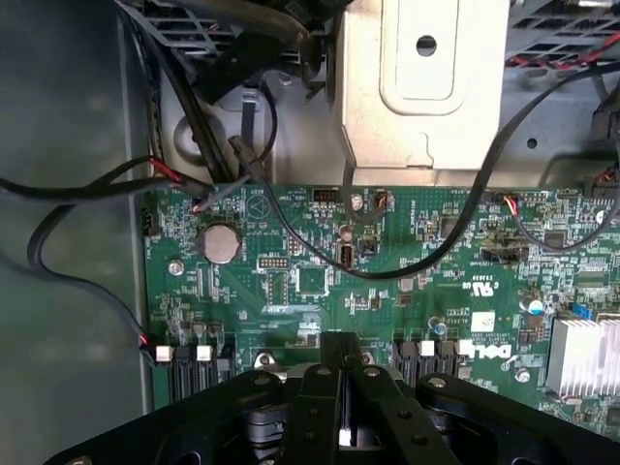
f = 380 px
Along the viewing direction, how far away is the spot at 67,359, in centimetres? 13.8
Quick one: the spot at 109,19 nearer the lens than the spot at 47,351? no
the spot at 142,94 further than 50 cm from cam no
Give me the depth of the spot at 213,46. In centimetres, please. 17.1
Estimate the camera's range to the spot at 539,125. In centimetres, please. 21.0
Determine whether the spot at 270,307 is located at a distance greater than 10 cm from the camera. yes
